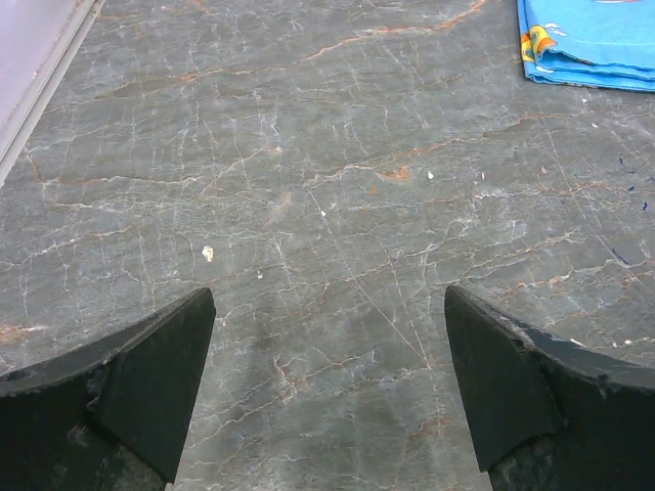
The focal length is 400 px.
### How far does the point at (x=323, y=371) lie from the point of view of this shot, in mm? Just the number.
197

### distance camera the point at (x=95, y=248)
Measure in mm. Just the number.
235

### How far off is the point at (x=304, y=202) from whoever took this picture, in mm? Just the number.
246

### Tell me the distance between the point at (x=342, y=301) and the point at (x=95, y=248). Measure in mm. Just the number.
150

### Is the point at (x=147, y=345) farther from the camera than the point at (x=342, y=301)?
No

### The point at (x=304, y=202) to the point at (x=147, y=345), how far, in mm? Just the number.
160

### Can you tell how far the point at (x=568, y=253) is from the camera, in mm? Just the number.
223

